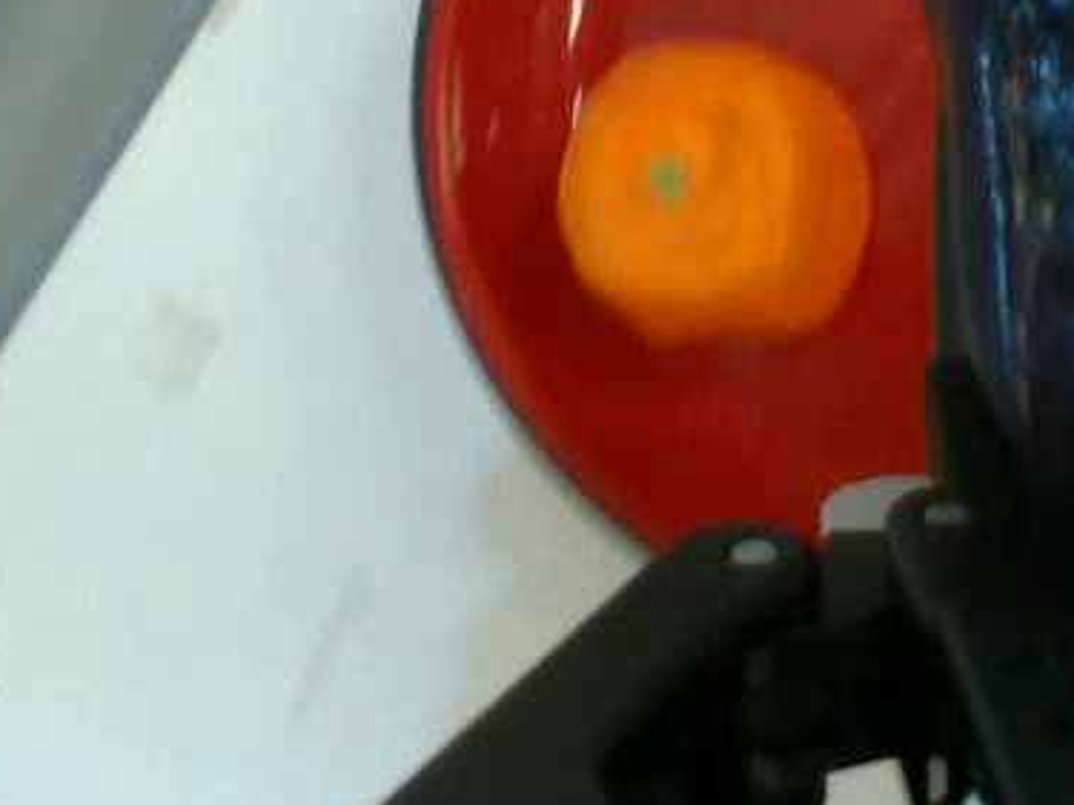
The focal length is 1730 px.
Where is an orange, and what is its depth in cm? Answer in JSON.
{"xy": [714, 181], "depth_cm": 33.1}
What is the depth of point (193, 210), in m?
0.405
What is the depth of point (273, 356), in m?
0.393
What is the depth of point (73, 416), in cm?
39.9
